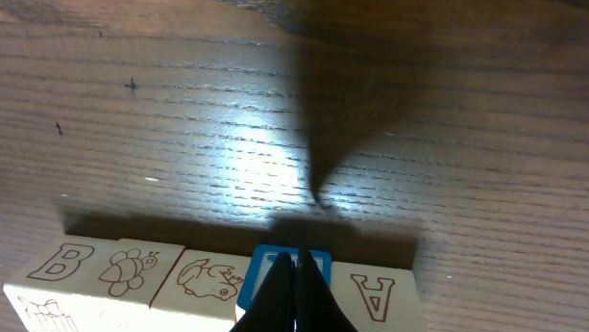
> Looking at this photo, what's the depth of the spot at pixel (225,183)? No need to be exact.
113 millimeters.
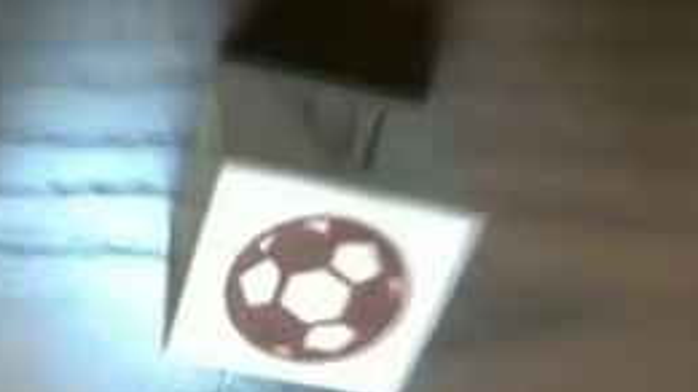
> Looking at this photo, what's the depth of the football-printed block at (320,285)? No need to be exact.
100 millimeters.
